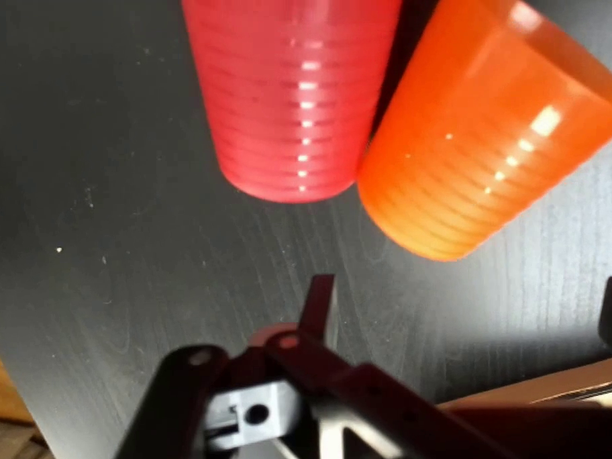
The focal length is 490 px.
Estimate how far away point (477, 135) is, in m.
0.149
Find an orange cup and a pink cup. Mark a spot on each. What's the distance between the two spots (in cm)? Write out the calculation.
Orange cup: pixel (478, 140), depth ~ 14.9 cm
Pink cup: pixel (294, 100), depth ~ 15.9 cm
Difference in the image plane ~ 6.0 cm
Depth difference = 15.9 - 14.9 = 1.0 cm
Straight-line distance = sqrt(difference in the image plane**2 + depth difference**2) = sqrt(6.0**2 + 1.0**2) = 6.1 cm
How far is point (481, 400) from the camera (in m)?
0.280
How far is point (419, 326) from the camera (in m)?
0.273
